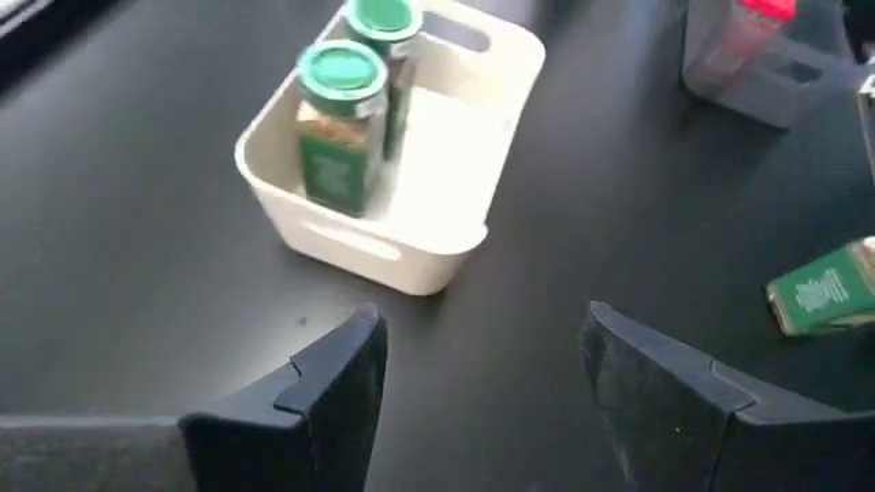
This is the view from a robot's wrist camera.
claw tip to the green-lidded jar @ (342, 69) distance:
17.2 centimeters
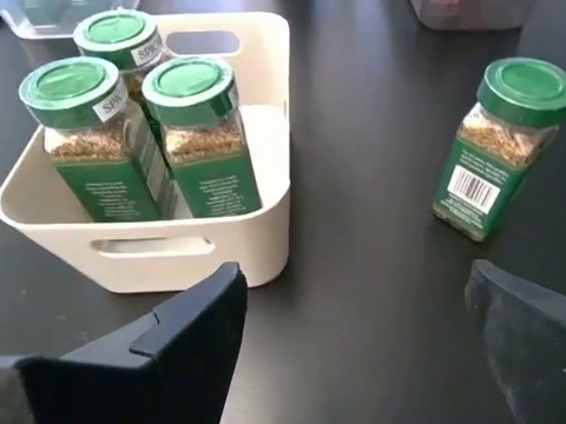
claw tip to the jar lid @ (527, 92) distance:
13.9 centimeters
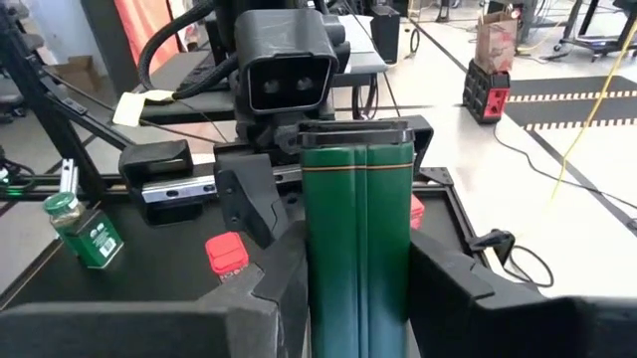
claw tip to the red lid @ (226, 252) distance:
37.4 centimeters
